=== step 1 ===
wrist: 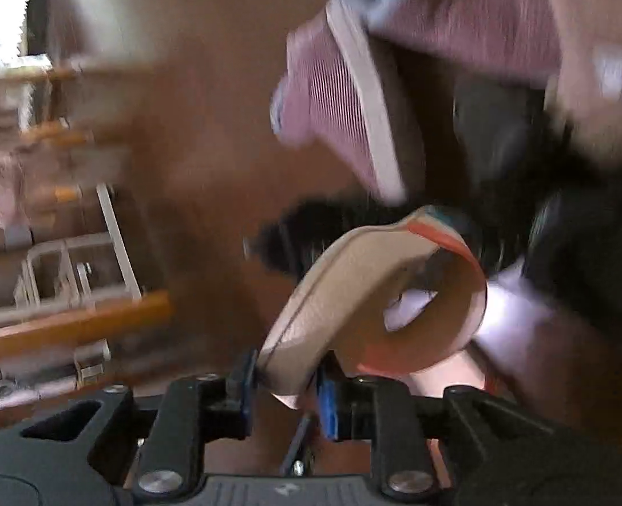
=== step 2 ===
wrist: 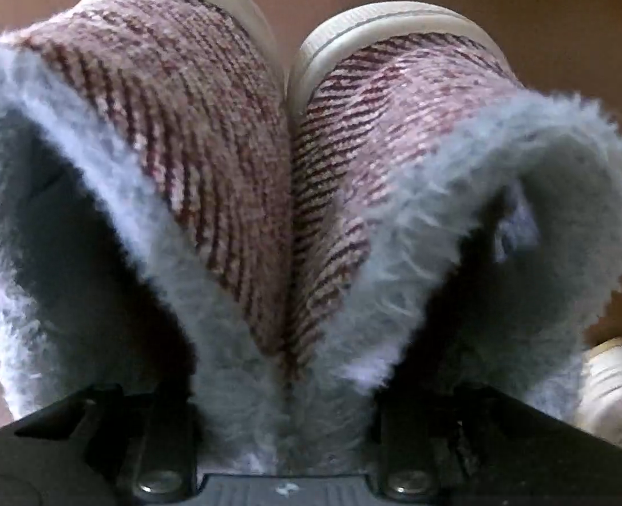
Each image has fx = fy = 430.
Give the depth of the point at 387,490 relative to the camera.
Approximately 5.7 centimetres.

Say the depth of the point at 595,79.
I'd estimate 22.8 centimetres.

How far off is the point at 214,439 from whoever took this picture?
The camera is 7.7 centimetres from the point at 214,439.

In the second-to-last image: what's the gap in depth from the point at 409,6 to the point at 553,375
The point at 553,375 is 8.0 centimetres farther back.

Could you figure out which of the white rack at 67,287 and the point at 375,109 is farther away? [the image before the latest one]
The farther one is the white rack at 67,287.

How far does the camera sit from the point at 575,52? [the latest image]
Roughly 22.5 centimetres.

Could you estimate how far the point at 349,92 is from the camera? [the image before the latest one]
Its depth is about 41.1 centimetres.

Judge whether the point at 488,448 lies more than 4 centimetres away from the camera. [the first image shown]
yes

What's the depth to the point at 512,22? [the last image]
23.0 centimetres.

